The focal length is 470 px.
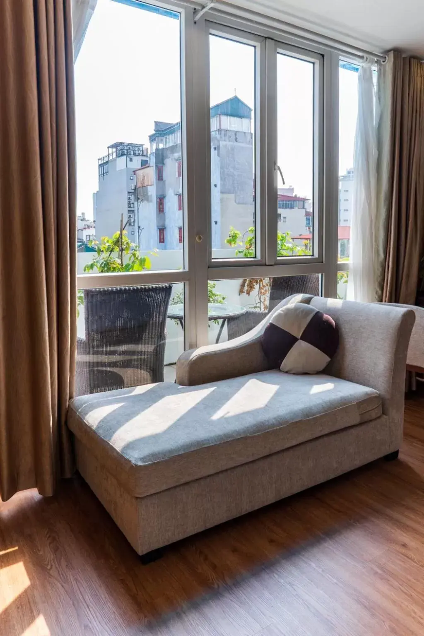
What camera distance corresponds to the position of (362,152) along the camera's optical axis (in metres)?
3.42

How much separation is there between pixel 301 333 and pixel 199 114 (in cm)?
139

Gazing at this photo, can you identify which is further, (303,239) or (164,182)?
(303,239)

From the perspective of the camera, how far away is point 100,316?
2.50 metres

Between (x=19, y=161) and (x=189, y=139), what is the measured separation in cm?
107

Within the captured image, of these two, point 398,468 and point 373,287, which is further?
point 373,287

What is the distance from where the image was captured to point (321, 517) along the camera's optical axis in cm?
194

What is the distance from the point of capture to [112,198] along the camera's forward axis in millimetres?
2523

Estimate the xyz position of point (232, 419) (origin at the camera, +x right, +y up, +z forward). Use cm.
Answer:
(8, -40, 188)

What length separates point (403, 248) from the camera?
3.56 m

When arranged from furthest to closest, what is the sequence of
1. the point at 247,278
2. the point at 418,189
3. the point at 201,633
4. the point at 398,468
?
the point at 418,189, the point at 247,278, the point at 398,468, the point at 201,633

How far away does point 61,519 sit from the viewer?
1953mm

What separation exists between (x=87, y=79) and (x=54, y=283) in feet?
3.69

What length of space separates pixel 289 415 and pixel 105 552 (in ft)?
2.86

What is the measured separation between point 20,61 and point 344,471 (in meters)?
2.27

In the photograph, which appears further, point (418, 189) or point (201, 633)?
point (418, 189)

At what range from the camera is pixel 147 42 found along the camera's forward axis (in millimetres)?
2584

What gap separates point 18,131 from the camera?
1.95m

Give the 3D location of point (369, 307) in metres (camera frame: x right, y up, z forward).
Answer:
(0.81, 0.05, 2.44)

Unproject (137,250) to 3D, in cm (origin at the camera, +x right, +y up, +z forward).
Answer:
(-41, 37, 262)

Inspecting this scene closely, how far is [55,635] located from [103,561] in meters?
0.33

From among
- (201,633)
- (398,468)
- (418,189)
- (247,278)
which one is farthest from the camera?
(418,189)

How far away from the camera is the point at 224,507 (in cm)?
180
